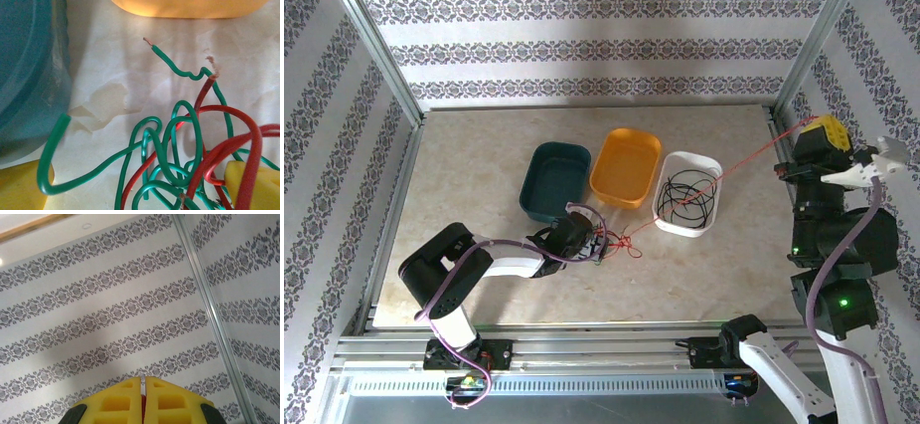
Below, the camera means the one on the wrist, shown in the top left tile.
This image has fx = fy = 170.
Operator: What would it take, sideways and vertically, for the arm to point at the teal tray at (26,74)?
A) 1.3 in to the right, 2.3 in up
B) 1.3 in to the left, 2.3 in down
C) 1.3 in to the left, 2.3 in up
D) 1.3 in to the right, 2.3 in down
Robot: C)
